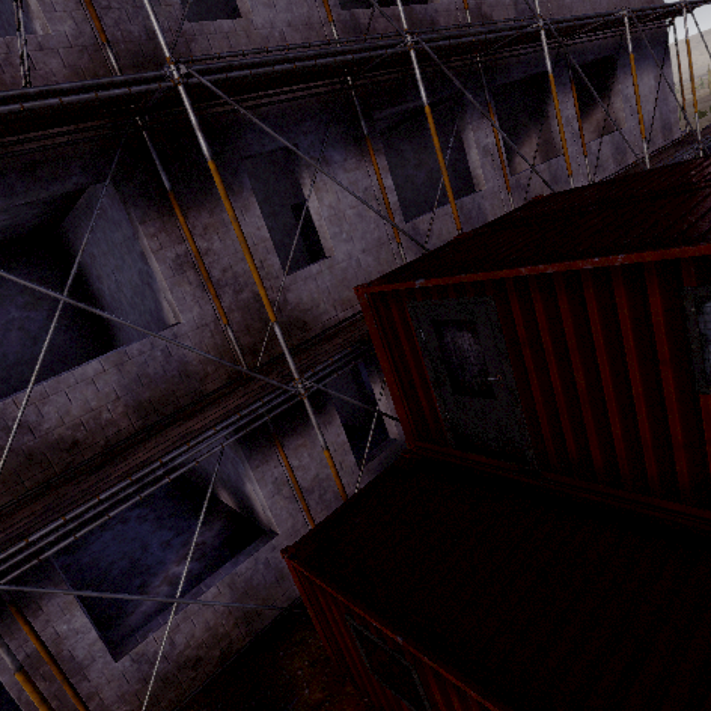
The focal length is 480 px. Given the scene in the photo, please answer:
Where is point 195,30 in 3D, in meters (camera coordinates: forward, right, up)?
(7.13, -2.42, 4.88)

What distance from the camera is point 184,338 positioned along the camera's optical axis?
7.19 m

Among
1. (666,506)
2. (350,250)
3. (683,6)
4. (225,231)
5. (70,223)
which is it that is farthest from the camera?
(683,6)

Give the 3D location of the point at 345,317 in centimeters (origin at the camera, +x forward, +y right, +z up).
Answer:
(909, -21, 73)

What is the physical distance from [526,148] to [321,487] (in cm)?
1218

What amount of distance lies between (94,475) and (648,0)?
21.8 metres

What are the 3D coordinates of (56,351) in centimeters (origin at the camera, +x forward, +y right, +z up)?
(1293, -824, 11)

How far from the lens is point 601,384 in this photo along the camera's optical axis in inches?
185

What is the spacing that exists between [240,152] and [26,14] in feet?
13.0

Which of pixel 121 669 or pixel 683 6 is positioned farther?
pixel 683 6

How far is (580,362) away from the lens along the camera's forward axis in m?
4.75

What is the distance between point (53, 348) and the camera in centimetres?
1288

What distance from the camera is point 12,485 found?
19.3ft

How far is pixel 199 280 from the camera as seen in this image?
7.30 meters

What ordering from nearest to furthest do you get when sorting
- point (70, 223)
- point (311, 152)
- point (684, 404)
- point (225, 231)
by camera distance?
point (684, 404) → point (225, 231) → point (311, 152) → point (70, 223)

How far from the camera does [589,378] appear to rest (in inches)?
188

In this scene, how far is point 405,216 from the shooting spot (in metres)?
19.6

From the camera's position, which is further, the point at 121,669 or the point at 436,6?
the point at 436,6

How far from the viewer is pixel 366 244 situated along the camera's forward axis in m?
9.35

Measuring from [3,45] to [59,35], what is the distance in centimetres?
69

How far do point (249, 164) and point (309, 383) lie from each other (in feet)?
25.1

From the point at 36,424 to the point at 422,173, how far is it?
51.7 ft

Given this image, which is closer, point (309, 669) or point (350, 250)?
point (309, 669)
